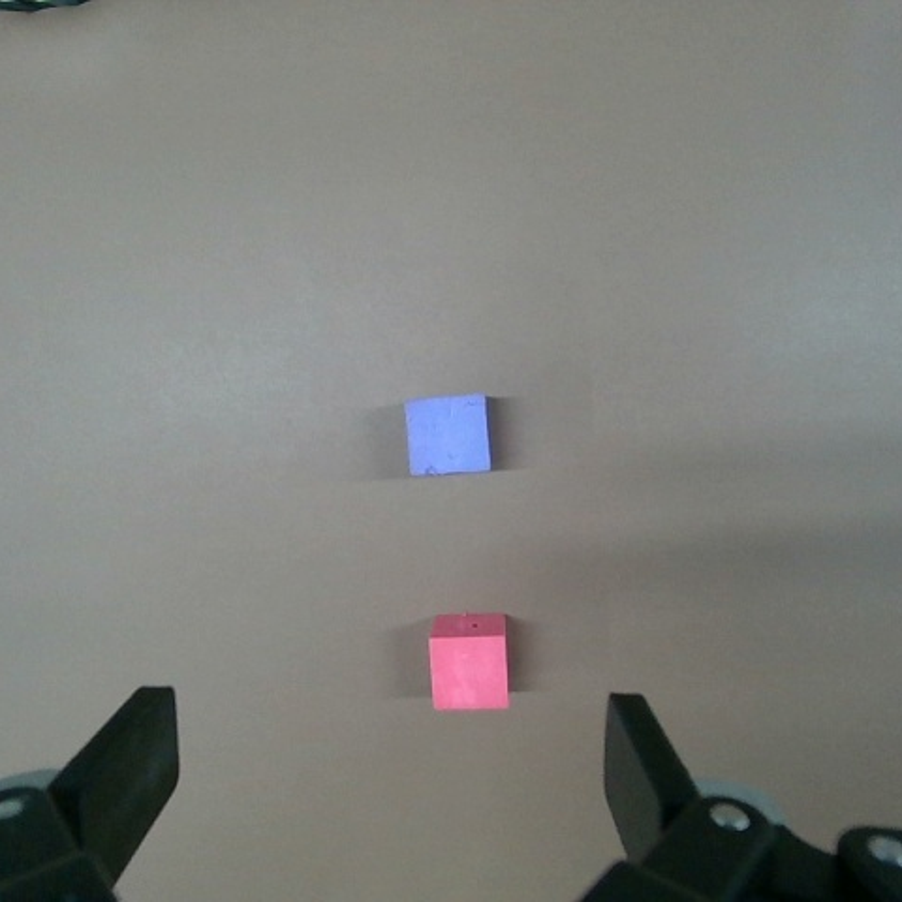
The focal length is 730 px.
To be in line with the purple-blue cube at [448, 438], the fingertips should slide 17 millimeters right.
From the hand's current position, the pinkish-red cube at [470, 664] is to the right.
Looking down the gripper's axis, the fingertips are behind the purple-blue cube at [448, 438] by 401 millimeters.
The gripper, to aim squarely at the purple-blue cube at [448, 438], must move in the image up.
From the lens, the pinkish-red cube at [470, 664] is about 574 millimeters away.
